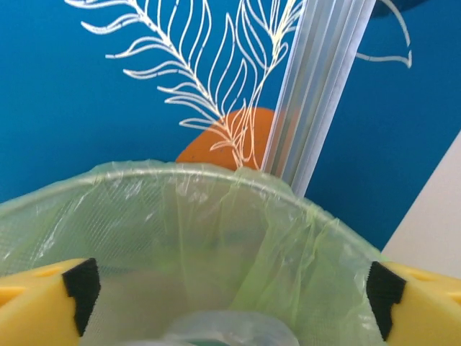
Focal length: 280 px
sideways move to the bin at (180,173) (centimeters; use signs: + is right) ... -4.2
the bin at (180,173) ahead of fingertips along the tool axis (centimeters) ... 13.3
